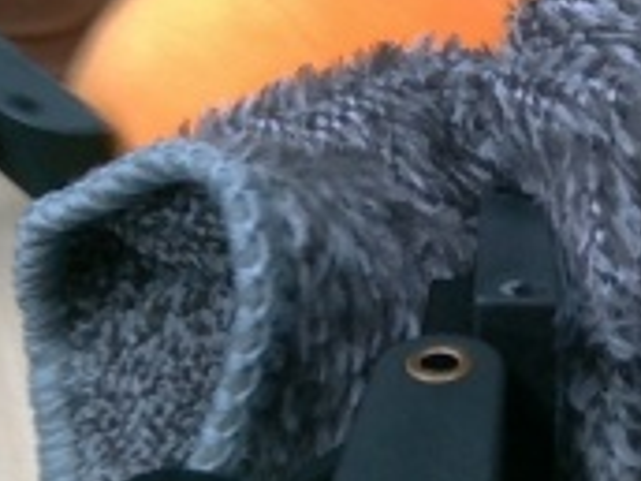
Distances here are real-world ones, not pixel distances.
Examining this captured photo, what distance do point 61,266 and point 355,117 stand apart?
4.1 cm

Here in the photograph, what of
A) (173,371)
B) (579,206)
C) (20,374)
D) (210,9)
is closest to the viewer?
(579,206)

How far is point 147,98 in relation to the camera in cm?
12.6

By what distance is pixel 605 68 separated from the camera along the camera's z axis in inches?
3.31

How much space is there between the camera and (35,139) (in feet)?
0.43

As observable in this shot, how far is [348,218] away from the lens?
92mm

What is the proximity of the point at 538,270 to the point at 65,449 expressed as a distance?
0.225ft

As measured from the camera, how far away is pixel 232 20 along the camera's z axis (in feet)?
0.42

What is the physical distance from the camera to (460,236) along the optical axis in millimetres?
95

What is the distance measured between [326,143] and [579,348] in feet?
0.13

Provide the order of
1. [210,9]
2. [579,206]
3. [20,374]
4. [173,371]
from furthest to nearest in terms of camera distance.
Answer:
[20,374] > [210,9] > [173,371] > [579,206]

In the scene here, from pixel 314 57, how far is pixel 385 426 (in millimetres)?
69

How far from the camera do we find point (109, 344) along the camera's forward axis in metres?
0.11

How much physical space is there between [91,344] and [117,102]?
0.04 meters

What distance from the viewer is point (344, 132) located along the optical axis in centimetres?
9.9

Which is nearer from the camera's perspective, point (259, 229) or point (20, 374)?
point (259, 229)

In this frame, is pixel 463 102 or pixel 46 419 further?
pixel 46 419

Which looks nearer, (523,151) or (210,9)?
(523,151)

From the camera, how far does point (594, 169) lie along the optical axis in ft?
0.27

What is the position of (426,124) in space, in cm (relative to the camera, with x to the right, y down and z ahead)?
(1.3, -1.4, 9.8)

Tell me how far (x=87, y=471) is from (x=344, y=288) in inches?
1.72

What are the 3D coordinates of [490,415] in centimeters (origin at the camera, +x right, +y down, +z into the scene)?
(1.3, 1.4, 6.4)

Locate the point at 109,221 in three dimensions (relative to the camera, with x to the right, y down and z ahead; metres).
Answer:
(-0.024, -0.003, 0.105)
